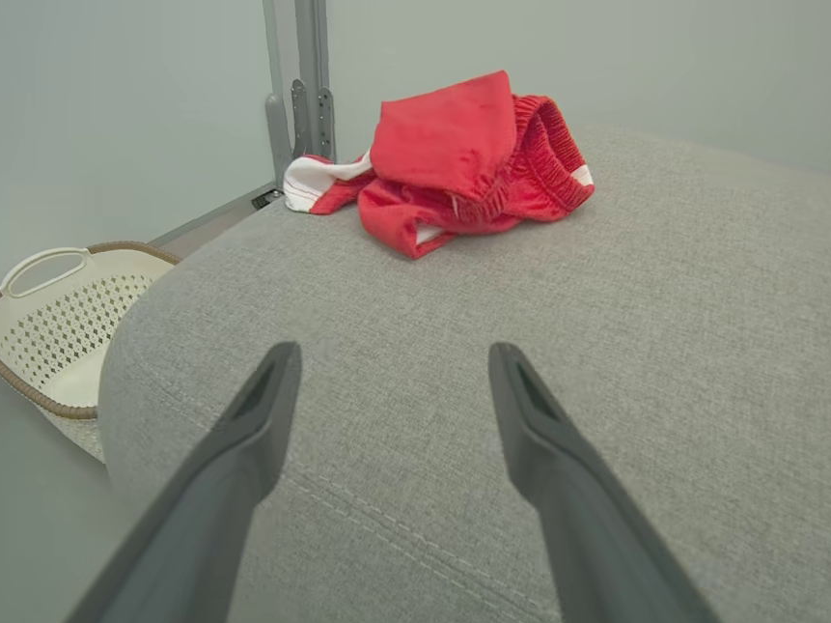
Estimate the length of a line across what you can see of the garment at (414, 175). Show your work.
True size: about 19.5 cm
Edges: (294, 209), (570, 133)
Size in the image = sqrt((570 - 294)^2 + (209 - 133)^2) = 286 px
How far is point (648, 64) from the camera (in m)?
0.675
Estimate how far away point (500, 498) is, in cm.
18.4
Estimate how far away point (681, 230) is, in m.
0.291
